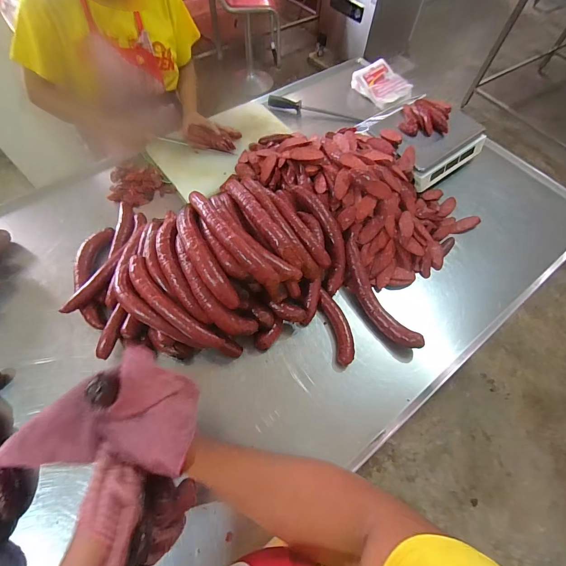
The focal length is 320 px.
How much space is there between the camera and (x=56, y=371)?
2.310 ft

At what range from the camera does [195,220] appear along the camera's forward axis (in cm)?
67.4

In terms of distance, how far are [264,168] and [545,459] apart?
1.65m

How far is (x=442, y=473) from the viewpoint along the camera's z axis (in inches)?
52.16

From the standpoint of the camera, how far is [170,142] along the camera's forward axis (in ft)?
3.44

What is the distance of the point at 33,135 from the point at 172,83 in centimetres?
103.5

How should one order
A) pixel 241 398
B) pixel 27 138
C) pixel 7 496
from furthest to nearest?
pixel 27 138 → pixel 241 398 → pixel 7 496

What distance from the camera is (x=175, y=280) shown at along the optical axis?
65.3 centimetres

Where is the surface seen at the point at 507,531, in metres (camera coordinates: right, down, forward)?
(0.901, 0.997, 1.266)

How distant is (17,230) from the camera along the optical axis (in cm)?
90.9

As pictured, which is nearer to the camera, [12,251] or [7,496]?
[7,496]

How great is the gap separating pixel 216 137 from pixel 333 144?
0.37 m

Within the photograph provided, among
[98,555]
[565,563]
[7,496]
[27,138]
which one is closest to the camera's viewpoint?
[98,555]

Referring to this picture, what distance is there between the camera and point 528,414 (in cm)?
146.0

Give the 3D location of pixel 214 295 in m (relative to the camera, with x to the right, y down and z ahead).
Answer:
(-0.134, 0.024, 0.619)

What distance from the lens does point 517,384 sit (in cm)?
155.5

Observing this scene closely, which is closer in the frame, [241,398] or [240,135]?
[241,398]

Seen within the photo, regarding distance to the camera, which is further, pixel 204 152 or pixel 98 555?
pixel 204 152

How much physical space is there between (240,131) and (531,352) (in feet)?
5.87

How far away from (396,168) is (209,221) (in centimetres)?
54.6

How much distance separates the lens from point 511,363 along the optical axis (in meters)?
1.57

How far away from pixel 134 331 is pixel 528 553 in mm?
1592

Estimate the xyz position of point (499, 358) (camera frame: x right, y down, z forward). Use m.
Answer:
(1.085, 0.379, 1.578)
